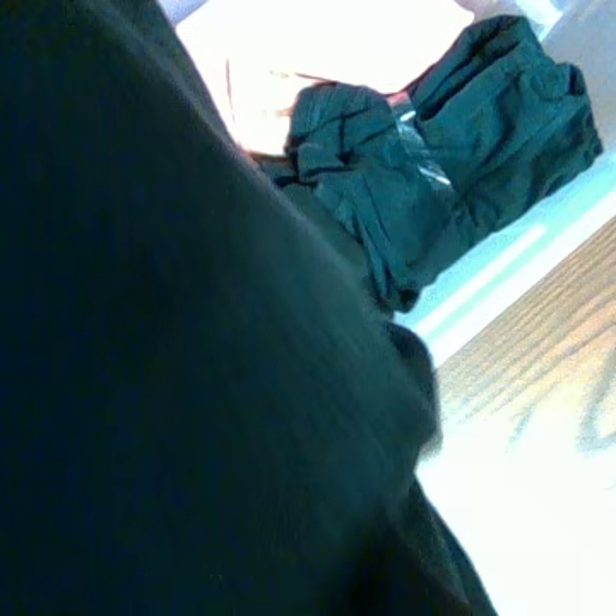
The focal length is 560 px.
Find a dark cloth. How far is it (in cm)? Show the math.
Pixel: (505, 127)
Endpoints: (333, 217), (543, 52)
Apparent size = √((543 - 333)² + (217 - 52)²) = 267 px
Actual size ≈ 14.5 cm
Depth = focal length · actual size / apparent size = 560 · 14.5 / 267 = 30.4 cm
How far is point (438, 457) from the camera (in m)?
0.383
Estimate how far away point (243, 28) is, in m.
0.347
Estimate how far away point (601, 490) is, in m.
0.382
